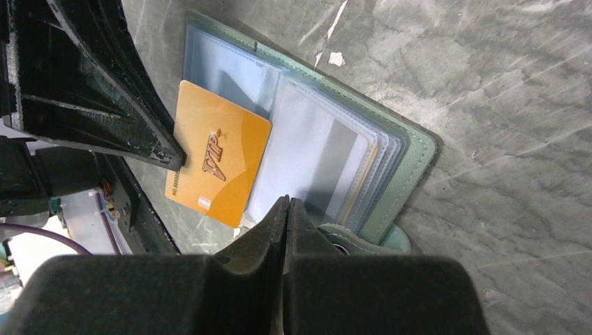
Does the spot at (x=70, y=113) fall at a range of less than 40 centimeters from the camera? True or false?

True.

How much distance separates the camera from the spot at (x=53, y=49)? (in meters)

0.150 meters.

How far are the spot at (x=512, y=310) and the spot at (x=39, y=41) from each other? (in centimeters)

23.3 centimeters.

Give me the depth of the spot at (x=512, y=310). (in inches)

4.2 inches.

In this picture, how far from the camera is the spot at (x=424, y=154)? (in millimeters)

113 millimeters.

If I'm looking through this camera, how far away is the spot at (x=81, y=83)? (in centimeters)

15.8 centimeters.

